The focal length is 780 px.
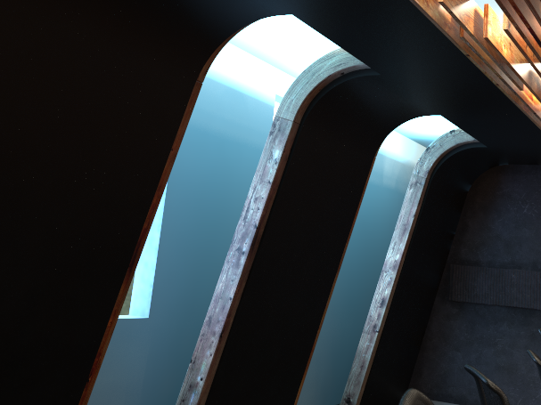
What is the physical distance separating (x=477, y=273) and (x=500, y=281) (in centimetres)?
31

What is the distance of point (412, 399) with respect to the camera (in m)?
2.52

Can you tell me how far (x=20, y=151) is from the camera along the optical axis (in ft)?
13.0

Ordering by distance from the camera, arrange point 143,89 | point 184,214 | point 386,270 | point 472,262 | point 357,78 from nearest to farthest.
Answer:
point 143,89
point 357,78
point 184,214
point 386,270
point 472,262

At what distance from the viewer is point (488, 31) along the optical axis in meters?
4.31

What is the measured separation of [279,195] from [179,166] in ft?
3.55

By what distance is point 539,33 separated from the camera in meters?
4.21

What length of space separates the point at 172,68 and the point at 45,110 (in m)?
0.93

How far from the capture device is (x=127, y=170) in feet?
15.4

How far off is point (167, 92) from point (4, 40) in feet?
4.06

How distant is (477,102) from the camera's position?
21.5 feet

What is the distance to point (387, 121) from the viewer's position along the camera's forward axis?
23.7ft

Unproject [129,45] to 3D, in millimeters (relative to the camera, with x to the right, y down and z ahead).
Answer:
(-787, -864, 4322)

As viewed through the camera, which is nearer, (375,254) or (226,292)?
(226,292)

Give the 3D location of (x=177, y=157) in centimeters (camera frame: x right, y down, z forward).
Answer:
(-80, -38, 683)

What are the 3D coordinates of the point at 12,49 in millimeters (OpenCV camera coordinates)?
(-1224, -720, 3706)

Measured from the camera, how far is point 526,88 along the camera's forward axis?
5878 millimetres

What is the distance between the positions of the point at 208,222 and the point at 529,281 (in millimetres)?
4652

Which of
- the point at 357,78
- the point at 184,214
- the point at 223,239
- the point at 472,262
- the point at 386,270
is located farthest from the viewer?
the point at 472,262

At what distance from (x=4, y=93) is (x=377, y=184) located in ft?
24.9

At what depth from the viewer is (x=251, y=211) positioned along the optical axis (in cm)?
621

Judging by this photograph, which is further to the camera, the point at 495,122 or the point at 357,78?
the point at 495,122
